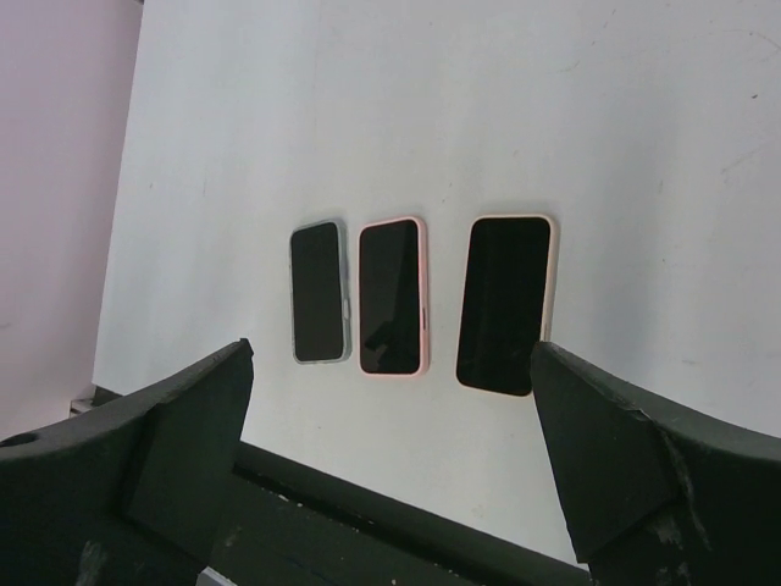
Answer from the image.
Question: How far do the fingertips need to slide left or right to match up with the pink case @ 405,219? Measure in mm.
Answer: 11 mm to the right.

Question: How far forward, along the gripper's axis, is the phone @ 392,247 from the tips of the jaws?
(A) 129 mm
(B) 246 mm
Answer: (B)

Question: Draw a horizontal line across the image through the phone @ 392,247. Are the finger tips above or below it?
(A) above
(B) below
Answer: (B)

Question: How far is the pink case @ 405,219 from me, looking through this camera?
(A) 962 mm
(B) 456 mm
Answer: (B)

